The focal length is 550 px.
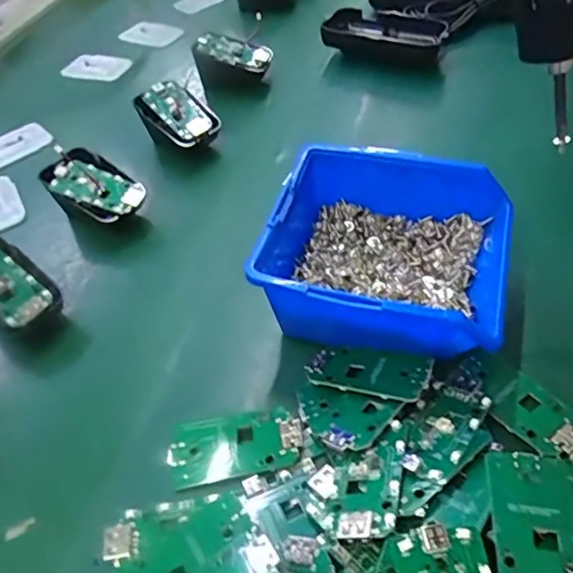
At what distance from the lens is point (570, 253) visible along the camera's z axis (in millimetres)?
350

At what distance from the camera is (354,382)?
0.891 ft

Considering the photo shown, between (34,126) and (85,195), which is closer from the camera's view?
(85,195)

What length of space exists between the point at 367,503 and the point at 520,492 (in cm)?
6.2

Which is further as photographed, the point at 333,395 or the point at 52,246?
the point at 52,246

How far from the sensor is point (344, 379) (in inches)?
10.79

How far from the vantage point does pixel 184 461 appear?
263mm

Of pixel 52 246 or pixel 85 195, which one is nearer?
pixel 85 195

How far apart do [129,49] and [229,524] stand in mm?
566

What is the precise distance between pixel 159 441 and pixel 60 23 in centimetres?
60.5

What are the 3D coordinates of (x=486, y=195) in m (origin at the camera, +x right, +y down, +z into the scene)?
(0.113, -0.051, 0.312)

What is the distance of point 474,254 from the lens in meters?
0.308

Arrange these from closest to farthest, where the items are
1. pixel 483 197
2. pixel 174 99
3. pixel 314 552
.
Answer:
pixel 314 552, pixel 483 197, pixel 174 99

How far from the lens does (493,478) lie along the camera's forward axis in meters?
0.230

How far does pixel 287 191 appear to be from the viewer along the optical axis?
0.301 m

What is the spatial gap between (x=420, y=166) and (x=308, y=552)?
212 mm

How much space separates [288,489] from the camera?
0.819ft

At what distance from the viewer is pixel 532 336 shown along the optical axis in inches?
11.84

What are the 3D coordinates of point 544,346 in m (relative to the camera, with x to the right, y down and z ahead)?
(0.138, 0.032, 0.296)

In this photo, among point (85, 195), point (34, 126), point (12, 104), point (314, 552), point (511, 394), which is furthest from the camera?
point (12, 104)

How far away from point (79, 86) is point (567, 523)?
1.850ft

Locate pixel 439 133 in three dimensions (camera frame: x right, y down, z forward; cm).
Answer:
(13.2, -13.2, 47.7)
